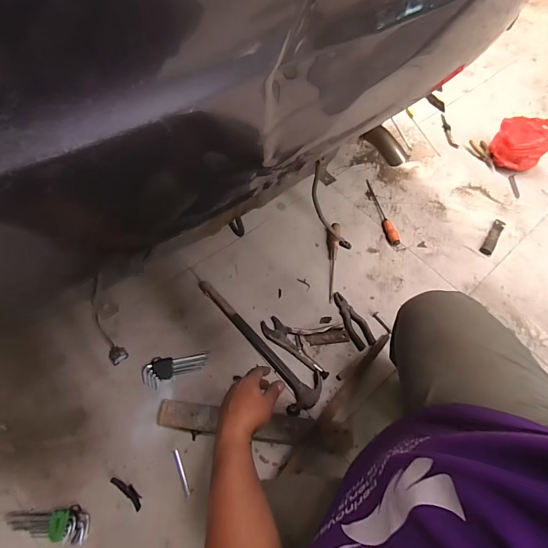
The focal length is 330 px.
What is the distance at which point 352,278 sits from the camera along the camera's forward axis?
3.313ft

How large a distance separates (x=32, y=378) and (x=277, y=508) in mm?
667

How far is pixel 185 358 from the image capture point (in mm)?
845

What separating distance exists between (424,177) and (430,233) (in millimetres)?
252

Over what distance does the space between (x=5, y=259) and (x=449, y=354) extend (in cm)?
99.8

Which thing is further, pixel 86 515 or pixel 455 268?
pixel 455 268

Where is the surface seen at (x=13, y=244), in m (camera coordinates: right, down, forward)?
(-0.650, -0.074, 0.807)

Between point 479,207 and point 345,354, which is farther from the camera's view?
point 479,207

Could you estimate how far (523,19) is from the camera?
1.894 metres

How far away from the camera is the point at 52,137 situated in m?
0.191

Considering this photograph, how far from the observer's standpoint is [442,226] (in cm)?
112.7

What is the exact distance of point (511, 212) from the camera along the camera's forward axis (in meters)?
1.172

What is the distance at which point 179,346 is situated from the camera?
2.830ft

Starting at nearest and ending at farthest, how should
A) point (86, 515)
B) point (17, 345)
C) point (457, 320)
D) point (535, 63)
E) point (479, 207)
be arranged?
point (457, 320)
point (86, 515)
point (17, 345)
point (479, 207)
point (535, 63)

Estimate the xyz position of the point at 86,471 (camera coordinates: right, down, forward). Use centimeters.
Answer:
(-40.7, 42.9, 71.2)

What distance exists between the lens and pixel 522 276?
1.039 meters

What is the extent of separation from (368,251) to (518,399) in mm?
622

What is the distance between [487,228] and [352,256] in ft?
1.575

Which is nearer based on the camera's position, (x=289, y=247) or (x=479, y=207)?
(x=289, y=247)

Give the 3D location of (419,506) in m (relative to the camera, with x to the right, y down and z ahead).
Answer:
(0.106, 0.169, 0.245)

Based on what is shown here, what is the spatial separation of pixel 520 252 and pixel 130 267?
117.4 cm

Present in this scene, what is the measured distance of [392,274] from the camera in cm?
102.9

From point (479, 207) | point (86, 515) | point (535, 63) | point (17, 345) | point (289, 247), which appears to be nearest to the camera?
point (86, 515)
